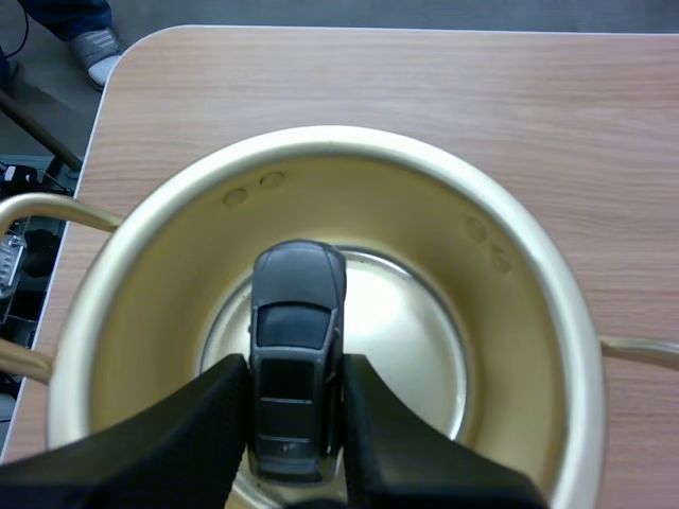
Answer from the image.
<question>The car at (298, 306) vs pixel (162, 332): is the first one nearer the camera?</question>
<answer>yes</answer>
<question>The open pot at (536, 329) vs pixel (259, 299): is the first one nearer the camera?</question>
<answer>no</answer>
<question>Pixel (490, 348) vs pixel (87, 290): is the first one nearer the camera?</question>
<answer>no</answer>
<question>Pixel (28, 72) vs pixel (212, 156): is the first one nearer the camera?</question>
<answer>no</answer>
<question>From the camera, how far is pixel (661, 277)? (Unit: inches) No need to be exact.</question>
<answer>8</answer>
